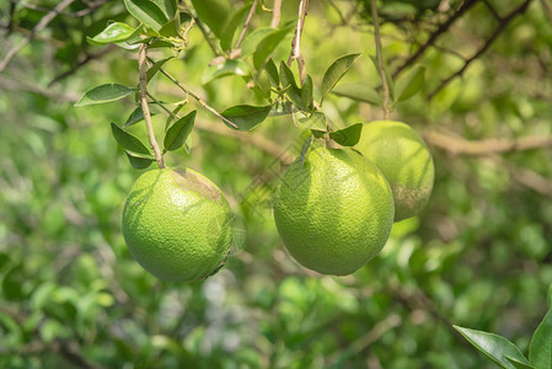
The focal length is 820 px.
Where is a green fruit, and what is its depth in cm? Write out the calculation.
Position in the image: (333, 210)
Opposite edges: (330, 149), (338, 274)
Size in the image = sqrt((338 - 330)^2 + (274 - 149)^2) = 125 px
Real size: about 8.2 cm
Distance from the camera = focal length * real size / size in the image = 820 * 8.2 / 125 = 53.8 cm
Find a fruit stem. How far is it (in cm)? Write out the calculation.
Position in the image: (145, 105)
Opposite edges: (140, 43), (160, 167)
Size in the image = sqrt((160 - 140)^2 + (167 - 43)^2) = 126 px
Real size: about 7.9 cm
Distance from the camera = focal length * real size / size in the image = 820 * 7.9 / 126 = 51.4 cm
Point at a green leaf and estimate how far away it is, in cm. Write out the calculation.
Position in the image: (105, 94)
Opposite edges: (75, 103), (137, 89)
Size in the image = sqrt((137 - 75)^2 + (103 - 89)^2) = 64 px
Real size: about 4.1 cm
Distance from the camera = focal length * real size / size in the image = 820 * 4.1 / 64 = 52.5 cm
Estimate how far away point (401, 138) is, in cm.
60.0
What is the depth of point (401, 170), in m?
0.594
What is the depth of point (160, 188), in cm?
54.1
